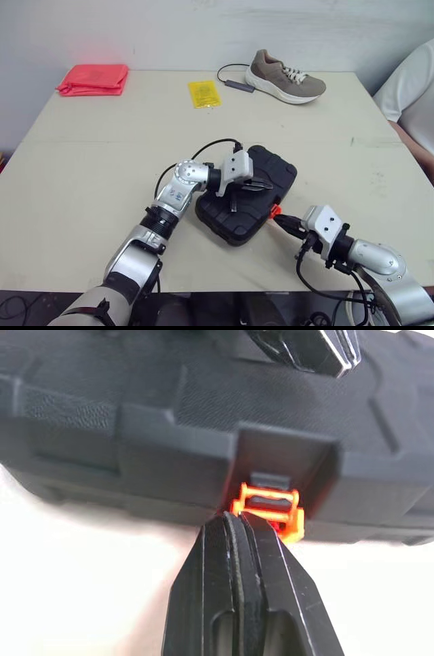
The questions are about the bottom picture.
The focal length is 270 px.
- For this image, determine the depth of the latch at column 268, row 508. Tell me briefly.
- In camera coordinates, the latch at column 268, row 508 has a depth of 102 mm.
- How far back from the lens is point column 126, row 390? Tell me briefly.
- Along the camera's viewing axis, point column 126, row 390 is 92 mm out.
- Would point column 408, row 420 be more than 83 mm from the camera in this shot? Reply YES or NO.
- YES
